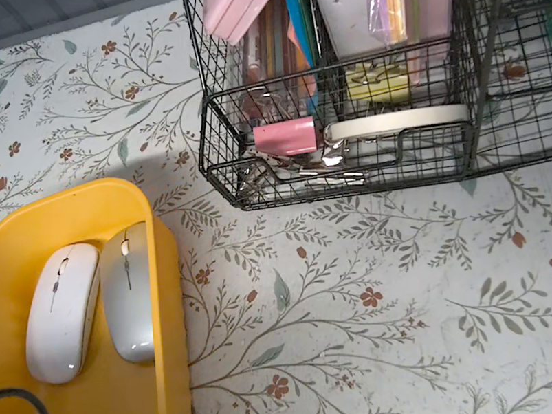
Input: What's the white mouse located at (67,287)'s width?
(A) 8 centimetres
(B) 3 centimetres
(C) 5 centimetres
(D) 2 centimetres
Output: (C)
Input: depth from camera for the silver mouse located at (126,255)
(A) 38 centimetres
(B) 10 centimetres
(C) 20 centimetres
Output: (A)
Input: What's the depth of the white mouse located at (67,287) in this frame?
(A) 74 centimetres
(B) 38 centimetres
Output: (B)
